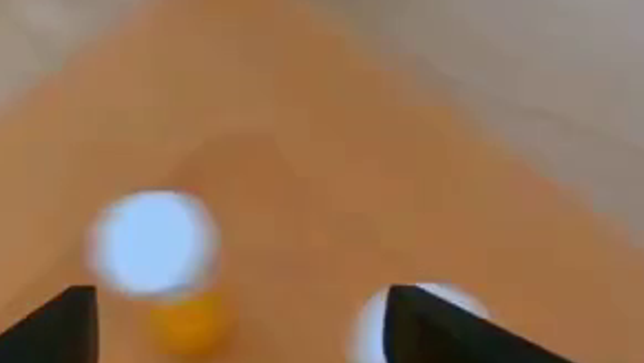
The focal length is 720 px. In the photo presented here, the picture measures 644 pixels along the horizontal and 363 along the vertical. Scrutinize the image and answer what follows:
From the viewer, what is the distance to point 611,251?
0.769ft

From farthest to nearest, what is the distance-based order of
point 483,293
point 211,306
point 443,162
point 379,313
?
1. point 443,162
2. point 483,293
3. point 211,306
4. point 379,313

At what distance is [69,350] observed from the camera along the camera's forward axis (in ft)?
0.267

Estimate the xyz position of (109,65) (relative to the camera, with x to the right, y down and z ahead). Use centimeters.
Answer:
(-8.2, -4.5, 26.7)

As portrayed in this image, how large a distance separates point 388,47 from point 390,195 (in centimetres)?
6.1

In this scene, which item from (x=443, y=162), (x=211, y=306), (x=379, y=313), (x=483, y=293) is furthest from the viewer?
(x=443, y=162)

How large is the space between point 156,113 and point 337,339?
0.341 ft

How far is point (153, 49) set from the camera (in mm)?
271

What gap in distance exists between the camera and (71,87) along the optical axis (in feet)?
0.858

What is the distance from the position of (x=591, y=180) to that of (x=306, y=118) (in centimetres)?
9.2

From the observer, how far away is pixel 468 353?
8.7 centimetres

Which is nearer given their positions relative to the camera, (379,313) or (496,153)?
(379,313)

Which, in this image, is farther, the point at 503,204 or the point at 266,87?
the point at 266,87

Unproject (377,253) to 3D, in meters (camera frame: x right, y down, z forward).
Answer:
(0.016, 0.022, 0.232)

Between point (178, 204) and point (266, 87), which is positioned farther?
point (266, 87)

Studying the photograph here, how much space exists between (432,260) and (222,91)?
0.311 ft

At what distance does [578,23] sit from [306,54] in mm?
95

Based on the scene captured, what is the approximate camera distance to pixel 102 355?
0.212 m

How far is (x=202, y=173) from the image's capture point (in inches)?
9.63

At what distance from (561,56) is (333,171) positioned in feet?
0.297

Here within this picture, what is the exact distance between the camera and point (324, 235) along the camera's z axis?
23.4 cm

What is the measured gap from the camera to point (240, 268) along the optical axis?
0.747ft

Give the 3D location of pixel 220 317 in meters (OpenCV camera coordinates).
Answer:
(-0.030, 0.040, 0.209)
